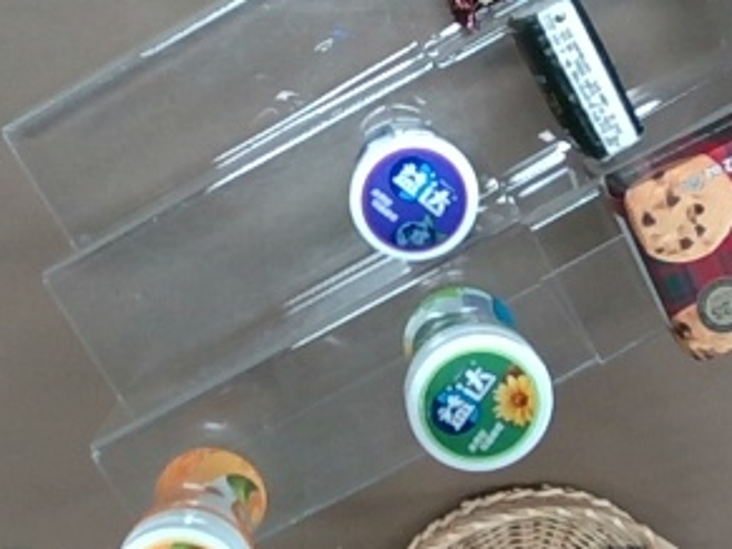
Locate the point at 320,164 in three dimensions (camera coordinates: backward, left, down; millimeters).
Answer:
(-571, 26, -63)

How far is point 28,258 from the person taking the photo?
0.59 meters

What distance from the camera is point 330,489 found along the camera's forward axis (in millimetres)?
510

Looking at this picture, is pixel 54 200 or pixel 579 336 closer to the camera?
pixel 579 336

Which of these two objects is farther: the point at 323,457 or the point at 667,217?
the point at 323,457

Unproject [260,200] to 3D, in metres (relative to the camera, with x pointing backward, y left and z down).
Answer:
(-0.577, 0.061, -0.043)

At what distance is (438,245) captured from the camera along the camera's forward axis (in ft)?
1.32

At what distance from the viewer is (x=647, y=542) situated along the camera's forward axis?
60.6 centimetres

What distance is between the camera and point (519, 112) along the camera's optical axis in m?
0.57

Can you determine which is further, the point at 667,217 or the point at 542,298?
the point at 542,298

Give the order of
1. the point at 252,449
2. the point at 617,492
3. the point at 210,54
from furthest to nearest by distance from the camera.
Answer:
the point at 617,492 > the point at 210,54 > the point at 252,449

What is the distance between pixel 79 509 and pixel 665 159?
426 millimetres

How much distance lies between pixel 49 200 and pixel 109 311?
7.3 cm

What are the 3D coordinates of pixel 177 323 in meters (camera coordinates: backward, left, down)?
(-0.595, 0.111, 0.029)

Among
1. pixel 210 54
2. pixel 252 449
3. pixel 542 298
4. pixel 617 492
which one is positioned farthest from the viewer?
pixel 617 492

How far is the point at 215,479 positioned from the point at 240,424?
49 millimetres

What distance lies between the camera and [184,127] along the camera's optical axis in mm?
568

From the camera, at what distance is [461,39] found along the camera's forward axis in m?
0.54

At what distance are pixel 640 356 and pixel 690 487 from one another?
9.1 cm

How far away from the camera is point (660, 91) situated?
55.9cm

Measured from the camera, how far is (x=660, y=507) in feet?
2.05

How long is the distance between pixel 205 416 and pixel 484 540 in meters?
0.21

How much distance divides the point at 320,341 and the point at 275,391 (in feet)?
0.11
